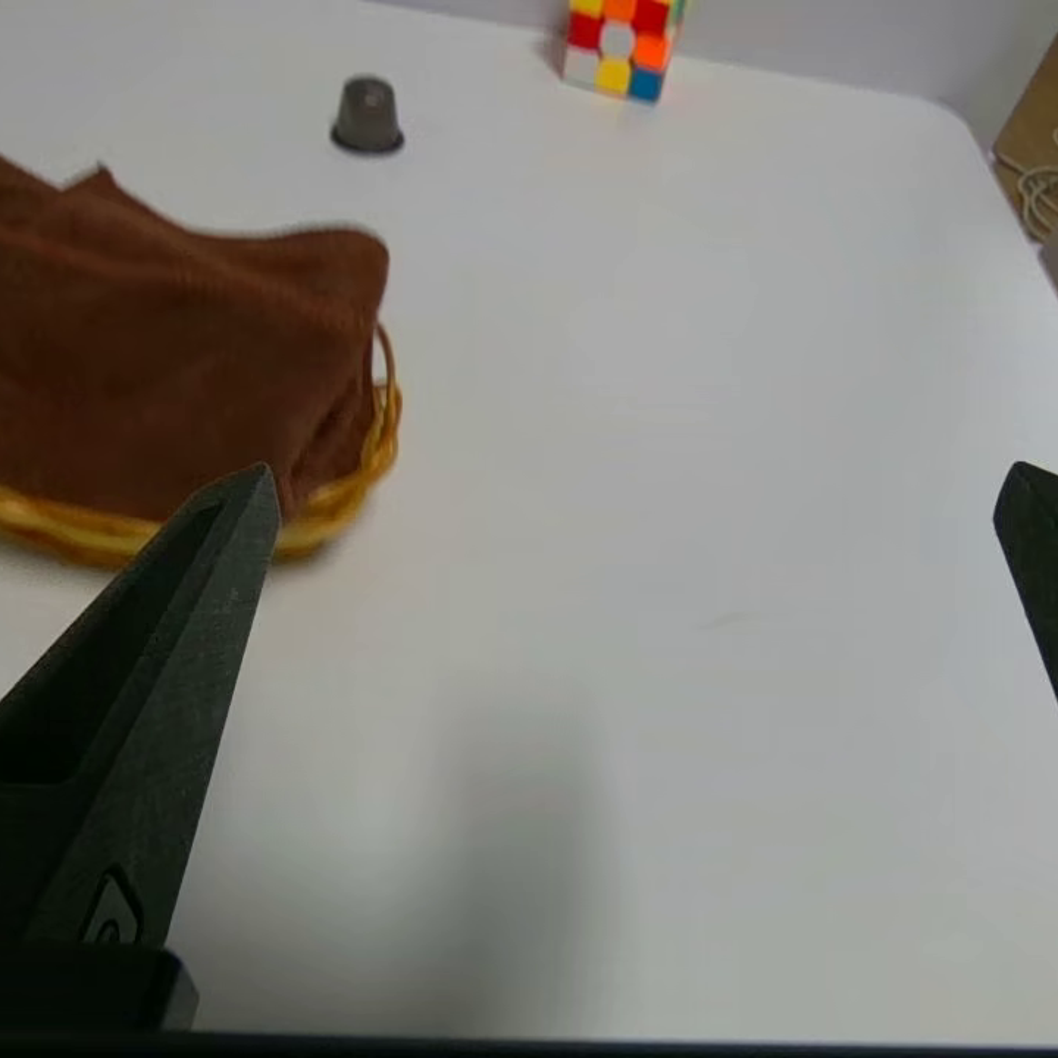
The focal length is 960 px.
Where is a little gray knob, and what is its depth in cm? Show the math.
Location: (368, 115)
Opposite edges: (368, 74), (368, 156)
Apparent span = 156 - 74 = 82 px
Real span ≈ 3.8 cm
Distance = focal length * real span / apparent span = 960 * 3.8 / 82 = 44.5 cm
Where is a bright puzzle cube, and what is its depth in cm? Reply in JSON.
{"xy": [622, 46], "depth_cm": 49.1}
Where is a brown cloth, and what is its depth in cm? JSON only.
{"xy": [60, 324], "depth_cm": 23.7}
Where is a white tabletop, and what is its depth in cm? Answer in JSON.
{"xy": [691, 443], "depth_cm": 35.4}
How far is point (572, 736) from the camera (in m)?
0.27
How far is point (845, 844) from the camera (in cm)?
26.3
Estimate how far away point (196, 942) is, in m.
0.22
